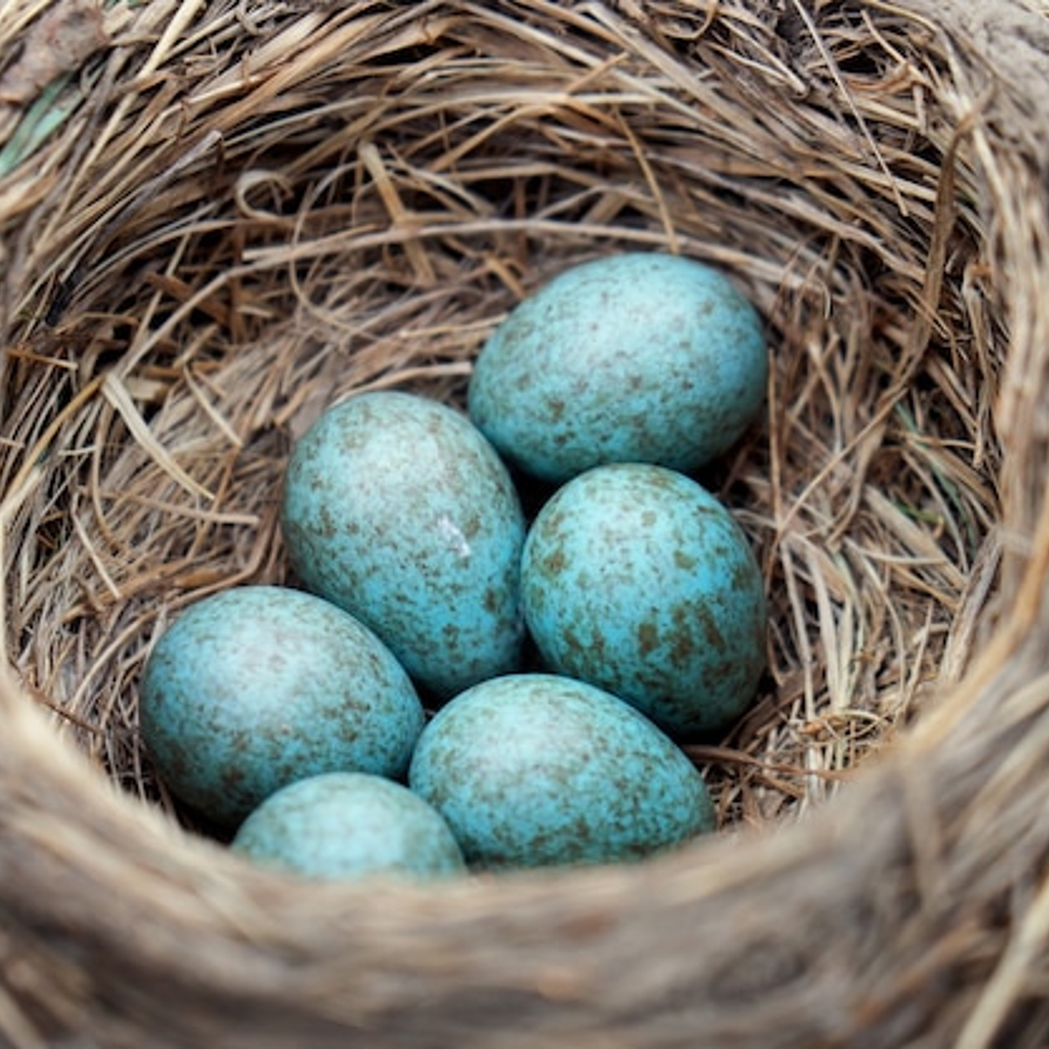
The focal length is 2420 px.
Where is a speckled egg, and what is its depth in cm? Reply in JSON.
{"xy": [411, 534], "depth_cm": 21.6}
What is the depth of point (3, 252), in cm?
20.3
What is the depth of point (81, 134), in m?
0.211
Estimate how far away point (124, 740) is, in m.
0.217
